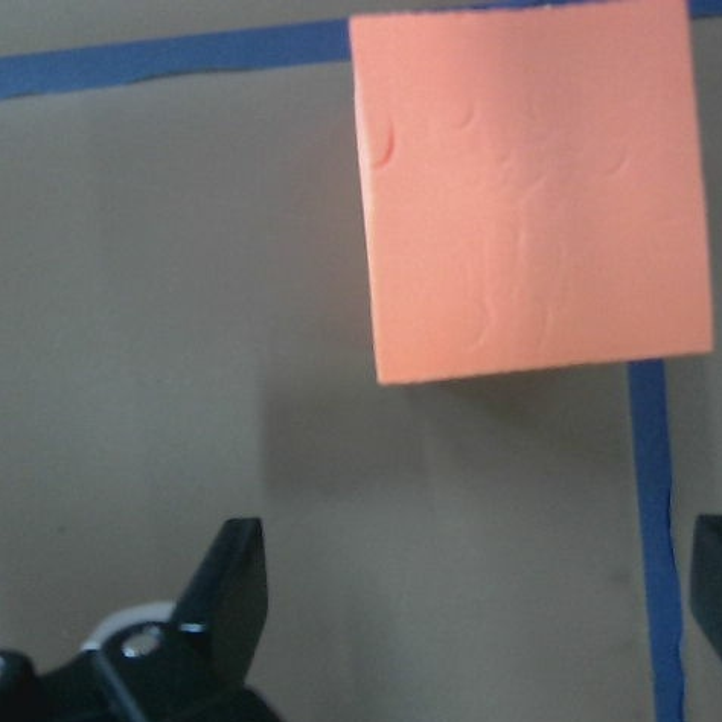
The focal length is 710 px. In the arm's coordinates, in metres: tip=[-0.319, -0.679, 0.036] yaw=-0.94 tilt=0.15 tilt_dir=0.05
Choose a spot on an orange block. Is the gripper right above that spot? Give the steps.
Orange block: pixel (532, 189)
Going straight down, the gripper lands at: (461, 498)
Error right in the image ≈ 0.007 m
Error up in the image ≈ 0.072 m
Image right, in the arm's axes = (cos(yaw), sin(yaw)) = (cos(-0.94), sin(-0.94)) = (0.590, -0.808)
Image up, in the arm's axes = (-sin(yaw), cos(yaw)) = (0.808, 0.590)
Move = error right × image right + error up × image up = 0.007 × (0.590, -0.808) + 0.072 × (0.808, 0.590) = (0.062, 0.037) m
Target = tip + move = (-0.319, -0.679) + (0.062, 0.037) = (-0.257, -0.642) m
Length of the move = √(0.062² + 0.037²) = 0.072 m
Lined up (within 0.02 m)? 0.072 ≥ 0.02, so no
